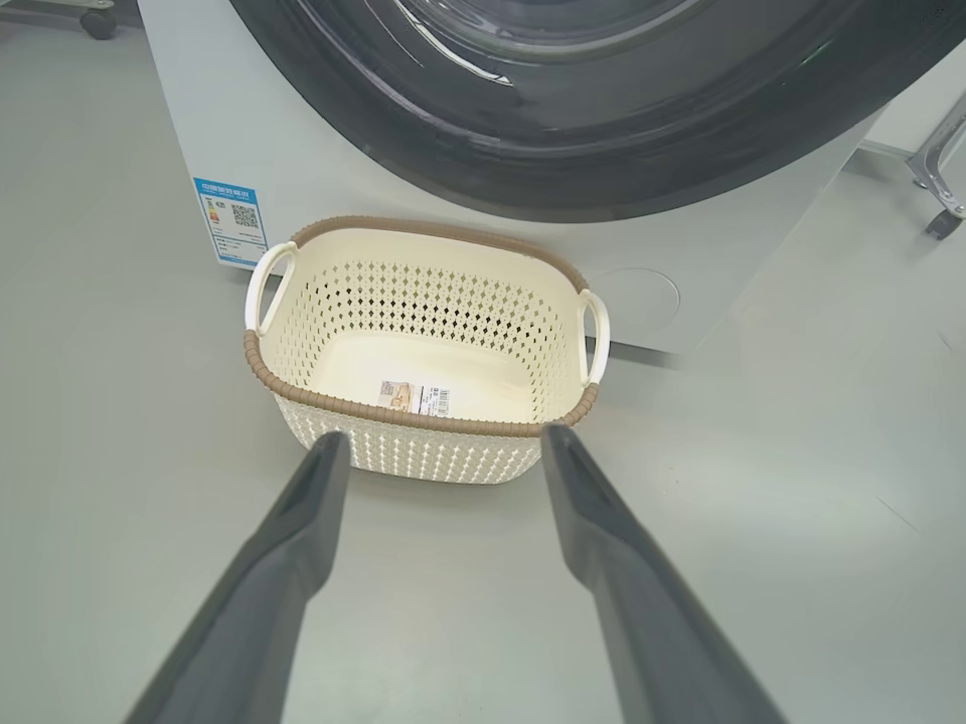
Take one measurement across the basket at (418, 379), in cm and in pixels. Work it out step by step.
Actual size ≈ 23.4 cm
Edges: (402, 475), (444, 226)
Size in the image = √((444 - 402)² + (475 - 226)²) = 253 px
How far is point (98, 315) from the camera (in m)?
0.534
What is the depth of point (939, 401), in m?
0.607
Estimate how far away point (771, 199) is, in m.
0.397
